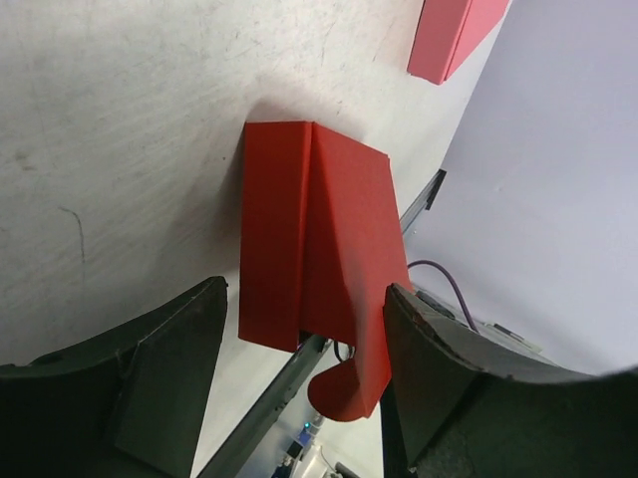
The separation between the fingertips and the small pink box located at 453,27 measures 182 millimetres.
